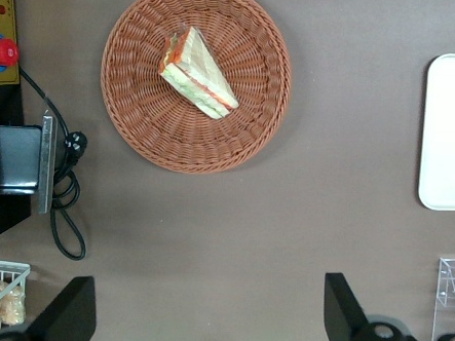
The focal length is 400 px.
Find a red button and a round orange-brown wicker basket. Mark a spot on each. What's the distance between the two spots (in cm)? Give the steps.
Red button: at (5, 52), depth ≈ 57.6 cm
Round orange-brown wicker basket: at (140, 111), depth ≈ 64.8 cm
Offset across the image ≈ 19.3 cm
Depth offset = 64.8 − 57.6 = 7.2 cm
Distance = √(offset across the image² + depth offset²) = √(19.3² + 7.2²) = 20.6 cm
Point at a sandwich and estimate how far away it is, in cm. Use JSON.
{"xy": [196, 73], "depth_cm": 54.3}
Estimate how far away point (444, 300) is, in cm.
71.1
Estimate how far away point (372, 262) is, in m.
0.703
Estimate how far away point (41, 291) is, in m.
0.715
